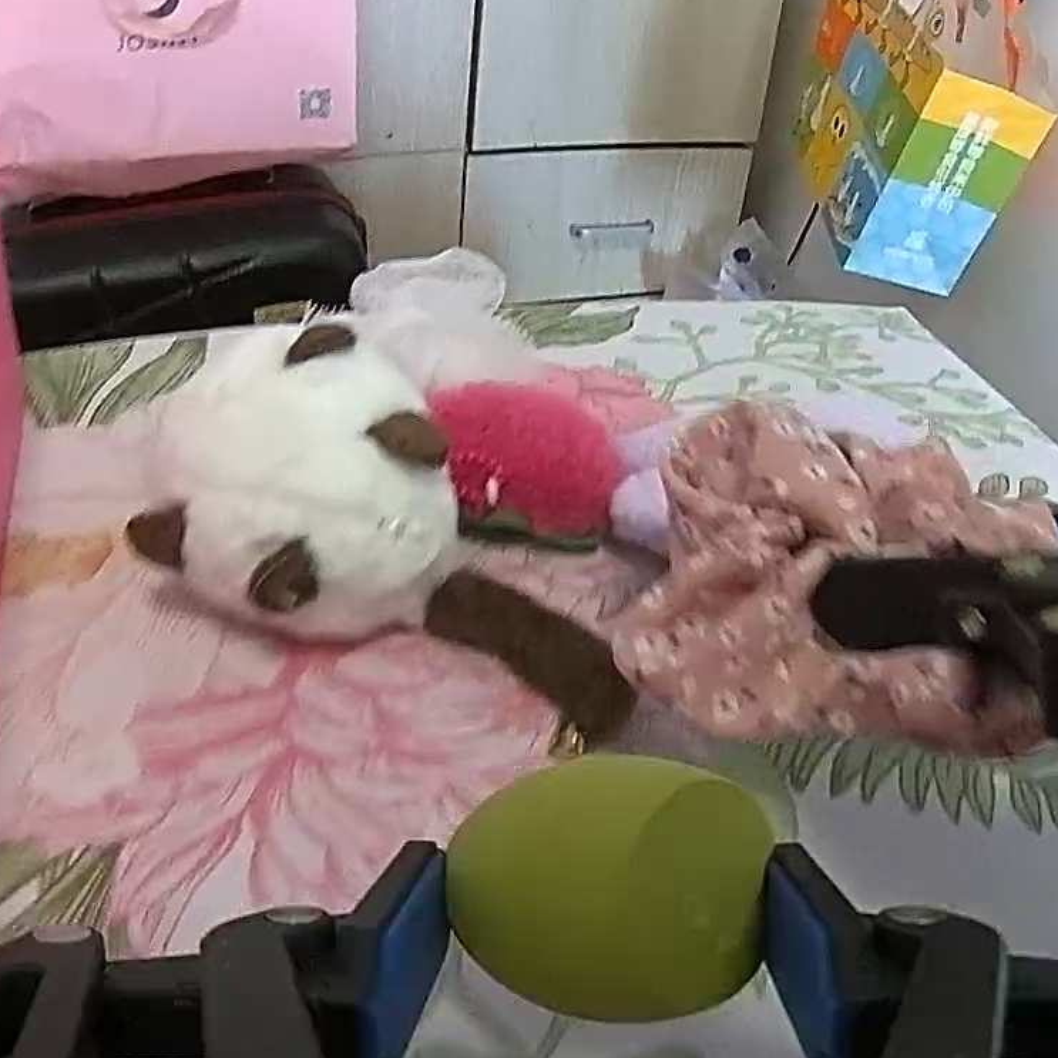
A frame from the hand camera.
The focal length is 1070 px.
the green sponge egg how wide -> 0.041 m
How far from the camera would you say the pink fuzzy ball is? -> 0.289 m
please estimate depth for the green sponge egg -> 0.125 m
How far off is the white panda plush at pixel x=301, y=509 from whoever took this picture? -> 0.233 m
